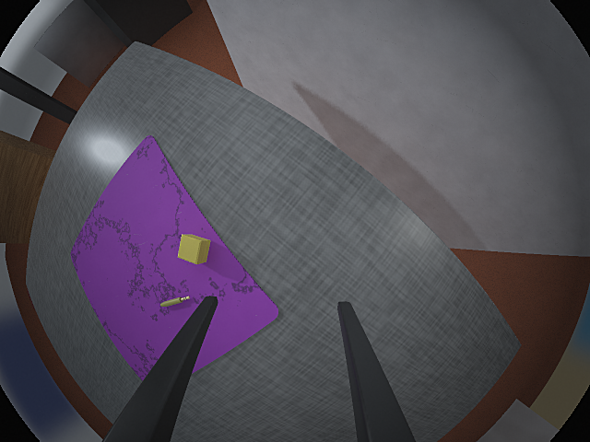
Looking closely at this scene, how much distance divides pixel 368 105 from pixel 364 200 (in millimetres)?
350

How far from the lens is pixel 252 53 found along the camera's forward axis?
0.517 meters

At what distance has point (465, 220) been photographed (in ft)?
1.627

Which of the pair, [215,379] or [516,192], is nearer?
[215,379]

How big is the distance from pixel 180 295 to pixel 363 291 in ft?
0.726

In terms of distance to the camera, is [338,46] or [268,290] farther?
[338,46]

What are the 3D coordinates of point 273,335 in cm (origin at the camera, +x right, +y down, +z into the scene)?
(-2.5, 13.4, 22.0)

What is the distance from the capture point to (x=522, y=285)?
0.861 meters

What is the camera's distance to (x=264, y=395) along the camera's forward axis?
214 millimetres

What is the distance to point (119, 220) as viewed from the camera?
0.771 ft

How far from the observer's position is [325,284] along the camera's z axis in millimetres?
221

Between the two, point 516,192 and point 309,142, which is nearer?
point 309,142

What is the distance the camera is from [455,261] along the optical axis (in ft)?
0.705

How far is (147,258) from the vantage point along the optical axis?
0.752 feet

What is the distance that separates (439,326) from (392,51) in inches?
17.31

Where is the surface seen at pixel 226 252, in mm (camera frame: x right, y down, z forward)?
(-77, 36, 225)

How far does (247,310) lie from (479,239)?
2.319ft
